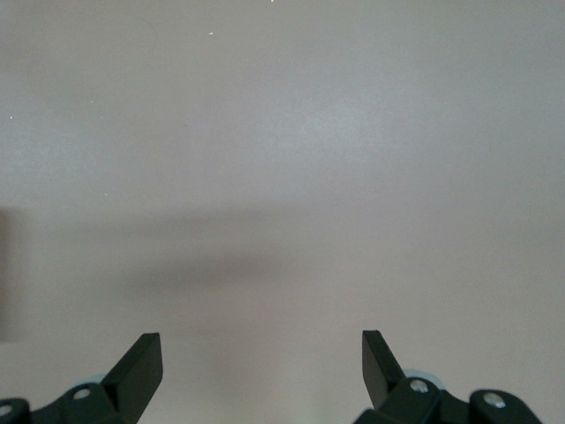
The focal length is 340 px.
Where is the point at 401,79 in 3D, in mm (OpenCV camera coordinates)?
(198, -229, 578)

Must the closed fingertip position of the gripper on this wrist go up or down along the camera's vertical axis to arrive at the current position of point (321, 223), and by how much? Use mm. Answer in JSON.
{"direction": "up", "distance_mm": 43}

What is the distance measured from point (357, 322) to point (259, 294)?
0.617 feet

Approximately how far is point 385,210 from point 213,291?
0.34 metres

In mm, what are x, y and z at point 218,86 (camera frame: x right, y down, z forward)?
(-112, -216, 577)

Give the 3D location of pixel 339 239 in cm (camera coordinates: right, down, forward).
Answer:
(9.8, 4.7, 61.3)

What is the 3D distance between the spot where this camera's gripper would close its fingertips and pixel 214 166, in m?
0.47

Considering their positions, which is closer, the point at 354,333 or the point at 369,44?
the point at 369,44

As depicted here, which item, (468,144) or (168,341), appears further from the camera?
(168,341)

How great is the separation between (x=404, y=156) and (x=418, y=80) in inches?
5.09

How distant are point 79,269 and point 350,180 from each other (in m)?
0.51

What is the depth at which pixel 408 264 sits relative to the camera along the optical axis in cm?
62.1

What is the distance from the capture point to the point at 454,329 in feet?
2.09

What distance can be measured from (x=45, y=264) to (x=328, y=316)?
1.724 ft

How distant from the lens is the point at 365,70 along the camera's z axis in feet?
1.89

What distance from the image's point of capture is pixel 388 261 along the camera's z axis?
62.0cm

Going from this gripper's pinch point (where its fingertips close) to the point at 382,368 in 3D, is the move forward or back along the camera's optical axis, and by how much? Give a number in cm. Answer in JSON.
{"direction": "back", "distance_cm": 4.7}

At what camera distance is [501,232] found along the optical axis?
61.4cm

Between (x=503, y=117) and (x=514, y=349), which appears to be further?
(x=514, y=349)

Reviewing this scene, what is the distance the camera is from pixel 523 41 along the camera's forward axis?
22.49 inches

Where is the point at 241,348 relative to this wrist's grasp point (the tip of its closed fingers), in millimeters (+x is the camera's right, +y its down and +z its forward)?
(-70, 194, 475)

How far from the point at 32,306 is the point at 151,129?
396 millimetres

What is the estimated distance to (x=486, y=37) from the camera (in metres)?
0.57

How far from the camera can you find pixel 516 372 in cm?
65.0

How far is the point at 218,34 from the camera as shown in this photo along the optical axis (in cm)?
56.6
